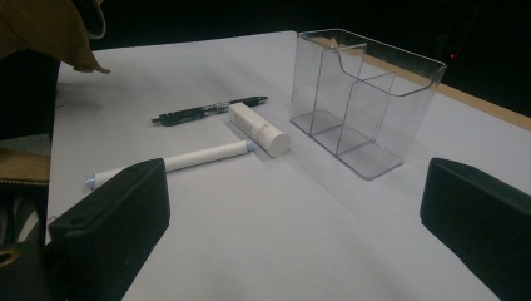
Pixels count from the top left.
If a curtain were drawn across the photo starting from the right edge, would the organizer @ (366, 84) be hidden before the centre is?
Yes.
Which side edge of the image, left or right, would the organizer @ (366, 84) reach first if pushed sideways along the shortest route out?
Right.
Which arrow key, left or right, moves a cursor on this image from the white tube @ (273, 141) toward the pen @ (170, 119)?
Left.
